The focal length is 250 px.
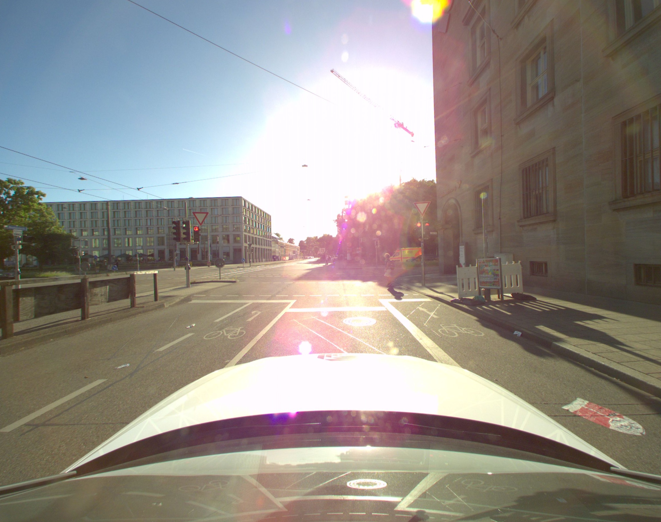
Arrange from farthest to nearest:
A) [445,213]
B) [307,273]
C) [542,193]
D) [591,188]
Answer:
[307,273]
[445,213]
[542,193]
[591,188]

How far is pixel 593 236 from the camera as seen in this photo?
7.15 m

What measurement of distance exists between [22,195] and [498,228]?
229 feet

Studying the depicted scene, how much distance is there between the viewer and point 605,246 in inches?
269

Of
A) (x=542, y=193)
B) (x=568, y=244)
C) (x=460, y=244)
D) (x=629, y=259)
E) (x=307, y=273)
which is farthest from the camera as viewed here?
(x=307, y=273)

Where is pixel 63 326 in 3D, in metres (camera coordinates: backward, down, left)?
(-5.64, 1.43, 5.89)

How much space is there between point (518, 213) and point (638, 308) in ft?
18.0

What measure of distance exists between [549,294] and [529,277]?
7.40 ft

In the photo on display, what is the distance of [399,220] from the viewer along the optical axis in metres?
46.0

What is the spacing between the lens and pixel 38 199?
47368 mm

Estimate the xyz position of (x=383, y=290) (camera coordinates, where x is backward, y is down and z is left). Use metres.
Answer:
(-11.66, 1.34, -2.44)

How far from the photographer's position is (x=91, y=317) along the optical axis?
20.9 ft

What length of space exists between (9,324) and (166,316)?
107 inches

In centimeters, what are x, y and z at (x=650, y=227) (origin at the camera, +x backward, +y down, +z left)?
(-580, -78, -756)

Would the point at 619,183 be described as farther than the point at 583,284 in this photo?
No

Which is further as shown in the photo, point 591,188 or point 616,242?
point 591,188

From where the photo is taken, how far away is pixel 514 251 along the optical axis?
407 inches

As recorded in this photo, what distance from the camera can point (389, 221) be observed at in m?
47.8

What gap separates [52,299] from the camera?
5.52 meters

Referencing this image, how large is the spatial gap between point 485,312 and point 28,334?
32.3ft

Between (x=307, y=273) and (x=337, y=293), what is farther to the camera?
(x=307, y=273)

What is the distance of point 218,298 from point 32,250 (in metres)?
53.7

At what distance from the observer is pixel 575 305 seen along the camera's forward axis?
6.15 metres
